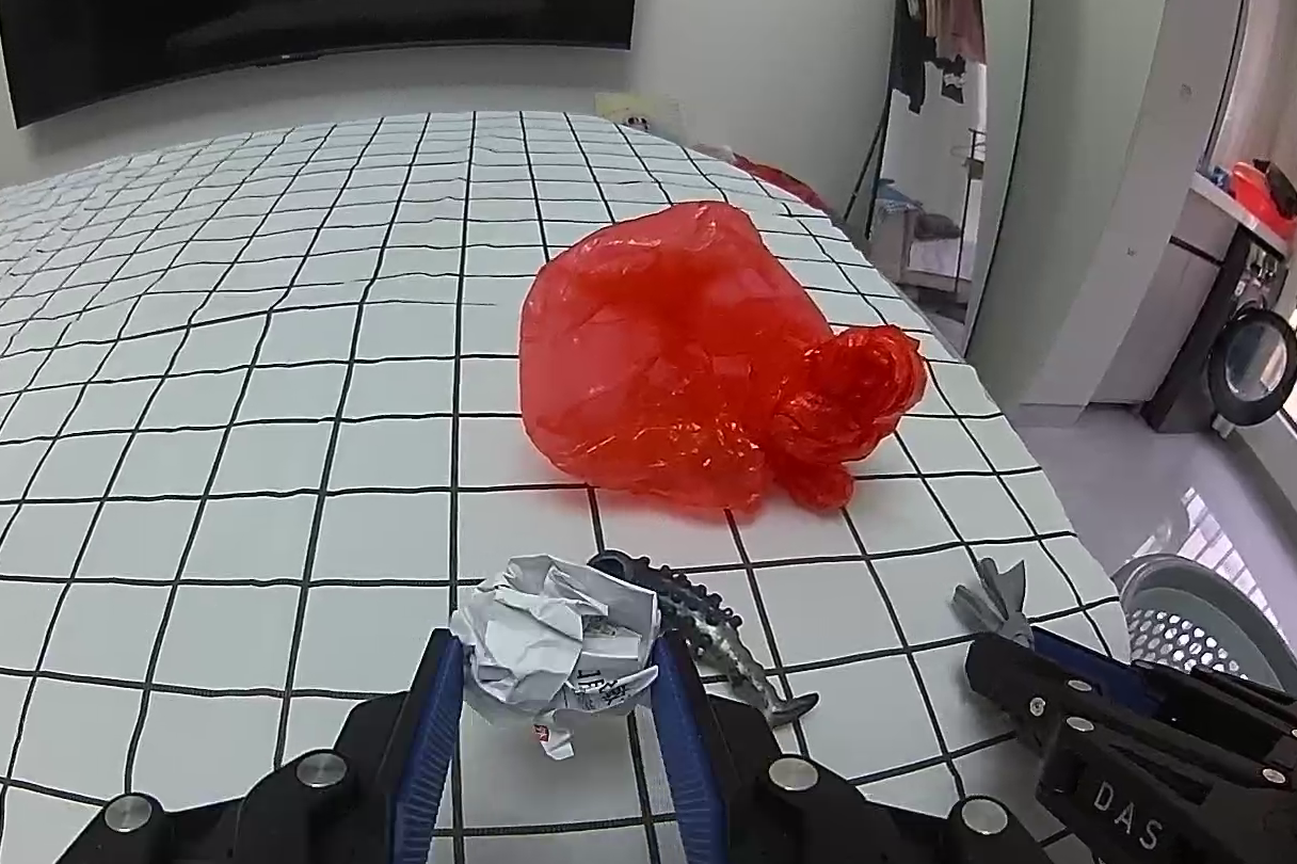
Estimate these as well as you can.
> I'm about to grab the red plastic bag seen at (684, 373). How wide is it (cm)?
8.6 centimeters.
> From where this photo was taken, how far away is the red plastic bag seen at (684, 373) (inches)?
7.7 inches.
